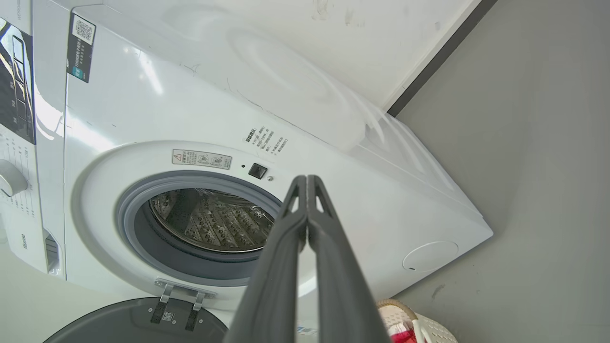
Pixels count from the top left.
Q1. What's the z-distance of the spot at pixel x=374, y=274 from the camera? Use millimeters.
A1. approximately 507 mm

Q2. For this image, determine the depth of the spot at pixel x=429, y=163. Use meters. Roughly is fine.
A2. approximately 0.60 m

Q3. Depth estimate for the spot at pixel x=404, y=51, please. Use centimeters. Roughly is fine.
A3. approximately 80 cm

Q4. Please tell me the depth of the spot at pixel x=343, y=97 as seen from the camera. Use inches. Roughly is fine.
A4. approximately 24 in

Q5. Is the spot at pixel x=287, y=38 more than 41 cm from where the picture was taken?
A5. yes

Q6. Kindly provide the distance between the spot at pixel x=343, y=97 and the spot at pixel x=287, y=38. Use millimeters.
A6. approximately 332 mm

